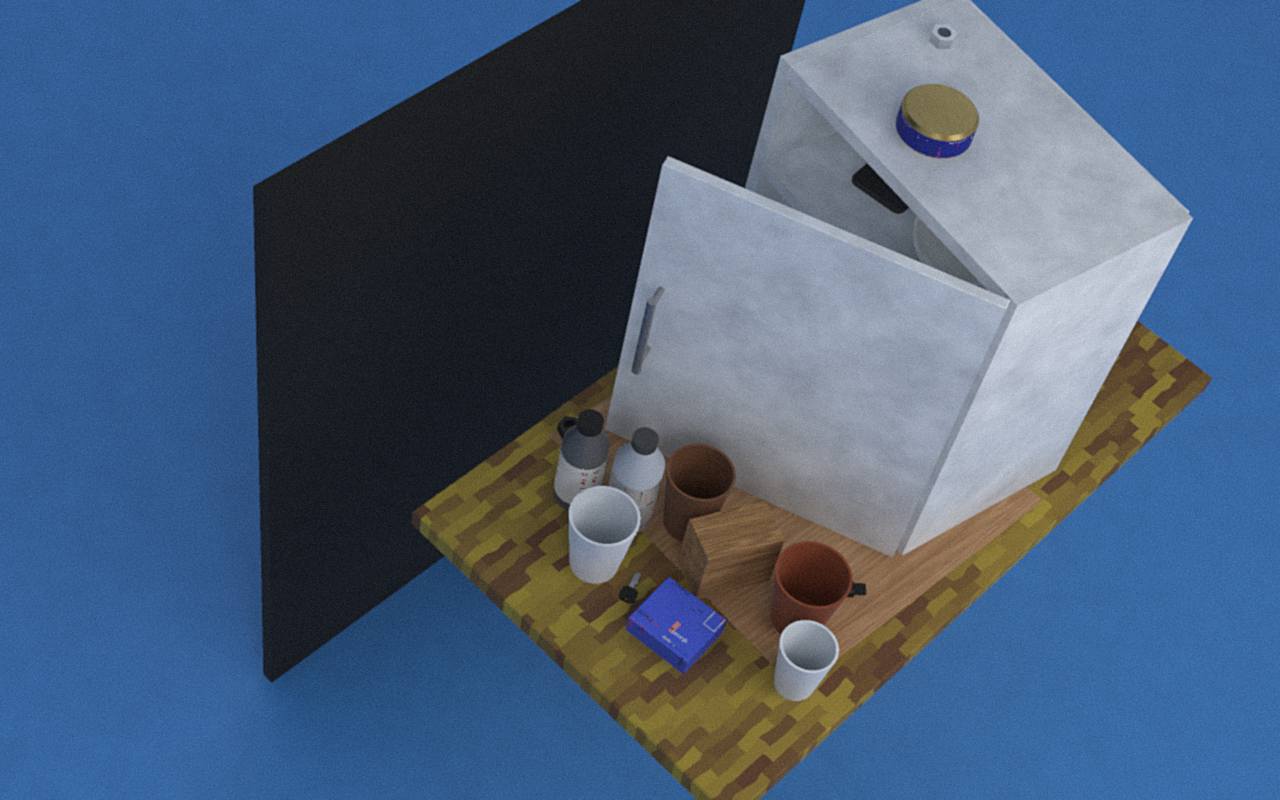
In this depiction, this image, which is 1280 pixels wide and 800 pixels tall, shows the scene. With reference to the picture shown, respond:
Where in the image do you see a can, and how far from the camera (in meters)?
(937,121), 2.069 meters

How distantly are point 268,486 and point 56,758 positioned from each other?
624 millimetres

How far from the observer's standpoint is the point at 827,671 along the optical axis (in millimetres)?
2153

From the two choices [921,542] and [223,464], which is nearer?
[921,542]

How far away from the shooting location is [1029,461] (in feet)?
7.778

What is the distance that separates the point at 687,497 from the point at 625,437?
0.190 metres

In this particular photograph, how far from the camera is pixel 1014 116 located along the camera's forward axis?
214.2 cm

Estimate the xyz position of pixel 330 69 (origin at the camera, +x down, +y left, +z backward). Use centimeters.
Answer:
(-63.8, 59.7, -377.0)

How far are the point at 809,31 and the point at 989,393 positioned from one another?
2.062 metres

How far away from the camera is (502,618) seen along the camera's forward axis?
309.4cm

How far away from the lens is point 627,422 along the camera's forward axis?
7.757ft

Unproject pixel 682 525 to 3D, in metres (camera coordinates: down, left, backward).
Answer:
(0.147, -0.050, -2.281)

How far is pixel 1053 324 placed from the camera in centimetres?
207.4

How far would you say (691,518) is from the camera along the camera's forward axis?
2262 mm

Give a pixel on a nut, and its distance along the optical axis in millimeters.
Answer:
(942, 36), 2204 millimeters

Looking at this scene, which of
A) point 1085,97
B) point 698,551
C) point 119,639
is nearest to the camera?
point 698,551

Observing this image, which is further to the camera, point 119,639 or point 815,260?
point 119,639

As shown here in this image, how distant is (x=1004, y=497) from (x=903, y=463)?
265 millimetres

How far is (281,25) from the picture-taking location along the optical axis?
3823 mm
